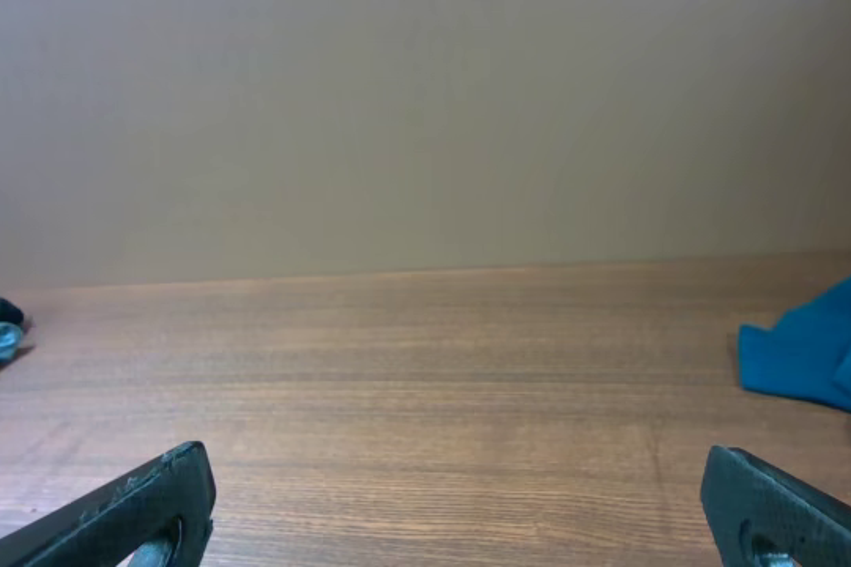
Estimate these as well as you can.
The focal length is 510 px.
Figure out the distance from the fingertips to the blue fabric @ x=826, y=356.
The blue fabric @ x=826, y=356 is 40.6 cm away.
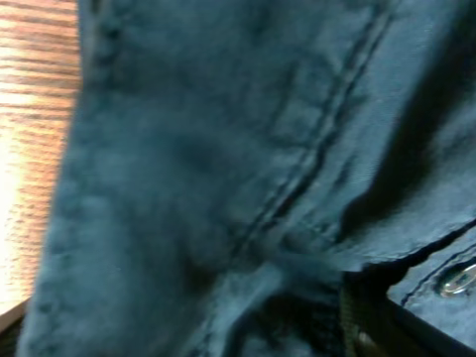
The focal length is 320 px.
Figure out the distance from the fingertips to the metal button @ x=466, y=274.
The metal button @ x=466, y=274 is 7.5 cm away.
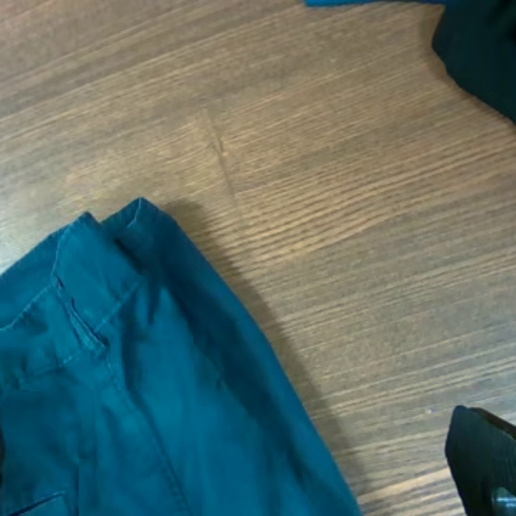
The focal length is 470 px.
Figure out the distance from the fingertips to the blue fabric @ x=111, y=346.
The blue fabric @ x=111, y=346 is 16.2 cm away.
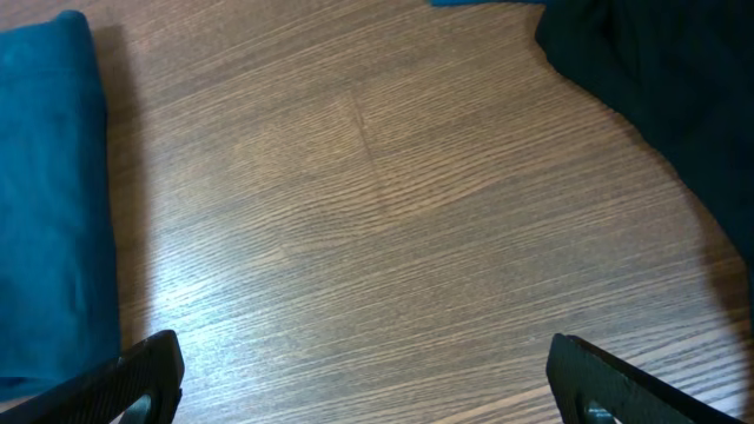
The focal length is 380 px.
Figure out the distance from the fingertips to the blue fabric @ x=59, y=287.
The blue fabric @ x=59, y=287 is 25.3 cm away.
